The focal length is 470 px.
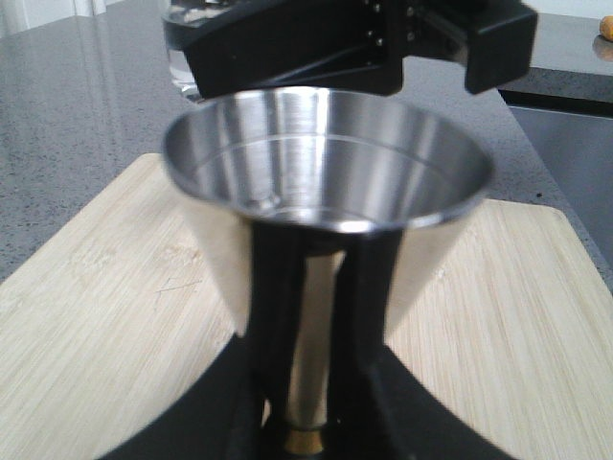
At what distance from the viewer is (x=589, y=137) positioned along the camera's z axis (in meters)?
0.761

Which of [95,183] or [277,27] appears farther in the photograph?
[95,183]

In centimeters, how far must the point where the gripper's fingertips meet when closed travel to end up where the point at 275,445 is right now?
2.9

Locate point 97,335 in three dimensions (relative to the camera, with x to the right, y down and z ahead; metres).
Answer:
(-0.083, 0.050, 0.188)

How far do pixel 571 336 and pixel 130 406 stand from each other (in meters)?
0.183

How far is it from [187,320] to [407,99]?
409 mm

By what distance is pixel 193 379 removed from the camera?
0.573 ft

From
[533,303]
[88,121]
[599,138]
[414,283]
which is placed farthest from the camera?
[599,138]

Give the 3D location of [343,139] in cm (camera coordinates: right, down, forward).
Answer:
(0.7, -1.3, 8.7)

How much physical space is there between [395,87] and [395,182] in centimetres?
9.5

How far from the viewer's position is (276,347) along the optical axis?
67 mm

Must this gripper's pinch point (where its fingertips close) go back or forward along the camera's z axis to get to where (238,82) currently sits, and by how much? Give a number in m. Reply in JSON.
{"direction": "forward", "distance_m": 0.046}

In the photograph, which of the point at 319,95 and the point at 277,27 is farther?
the point at 277,27

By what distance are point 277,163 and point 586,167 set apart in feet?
2.764

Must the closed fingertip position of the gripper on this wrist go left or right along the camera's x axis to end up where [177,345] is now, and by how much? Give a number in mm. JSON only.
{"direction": "left", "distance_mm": 51}

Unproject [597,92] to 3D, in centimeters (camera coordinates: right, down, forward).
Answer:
(43.5, -17.7, 71.5)

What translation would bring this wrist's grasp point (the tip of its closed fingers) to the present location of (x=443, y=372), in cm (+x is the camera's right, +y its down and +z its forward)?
(5.4, 3.1, 7.1)

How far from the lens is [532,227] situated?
0.932 feet

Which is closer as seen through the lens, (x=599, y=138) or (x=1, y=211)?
(x=1, y=211)

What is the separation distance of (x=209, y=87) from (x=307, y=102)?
8.5 cm

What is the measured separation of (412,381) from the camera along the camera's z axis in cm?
8.4

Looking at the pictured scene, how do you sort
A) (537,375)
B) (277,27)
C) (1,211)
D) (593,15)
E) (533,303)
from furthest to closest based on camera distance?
(593,15) > (1,211) > (533,303) > (537,375) > (277,27)

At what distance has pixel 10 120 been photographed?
39.9cm

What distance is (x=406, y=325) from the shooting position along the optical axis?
0.679 ft

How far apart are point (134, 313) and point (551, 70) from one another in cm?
71.2

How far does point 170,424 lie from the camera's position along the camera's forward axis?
0.067 meters

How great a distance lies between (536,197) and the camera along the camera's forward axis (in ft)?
1.171
